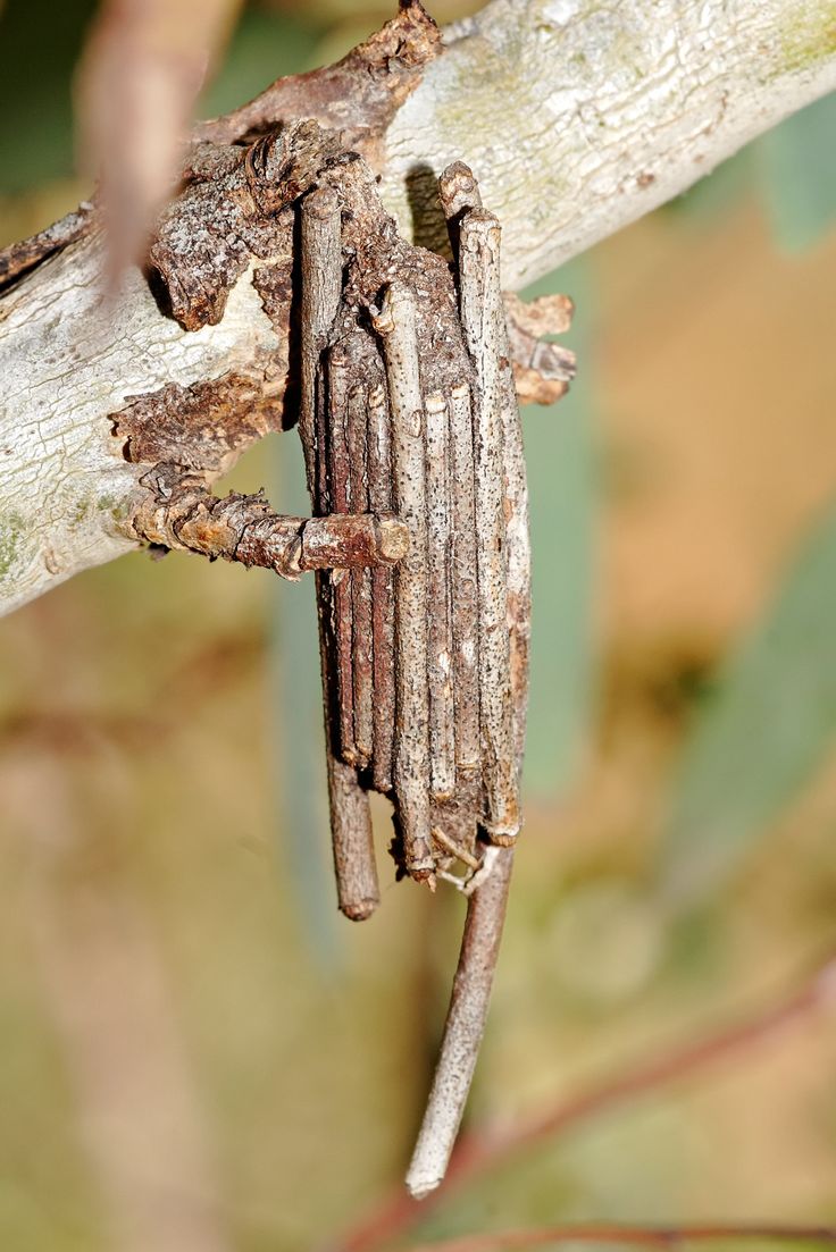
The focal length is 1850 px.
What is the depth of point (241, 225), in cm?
10.1
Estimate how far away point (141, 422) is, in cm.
10.1
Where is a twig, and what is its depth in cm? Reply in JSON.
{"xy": [315, 462], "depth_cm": 9.9}
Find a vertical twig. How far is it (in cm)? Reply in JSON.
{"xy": [488, 520], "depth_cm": 9.7}
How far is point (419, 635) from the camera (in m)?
0.098
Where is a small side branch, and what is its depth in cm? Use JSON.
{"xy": [461, 1025], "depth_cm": 10.5}
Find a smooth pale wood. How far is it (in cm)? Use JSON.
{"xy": [409, 578], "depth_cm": 9.6}
